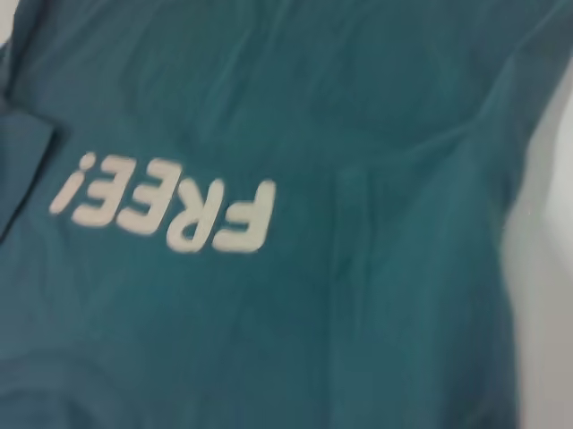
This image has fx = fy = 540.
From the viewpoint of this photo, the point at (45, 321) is 14.1 inches away.
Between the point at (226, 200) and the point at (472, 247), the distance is 6.1 inches.
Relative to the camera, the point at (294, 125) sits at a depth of 14.0 inches.
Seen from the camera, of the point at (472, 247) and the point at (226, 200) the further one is the point at (226, 200).
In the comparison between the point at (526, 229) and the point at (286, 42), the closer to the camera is the point at (526, 229).
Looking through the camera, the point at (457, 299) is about 10.4 inches away.
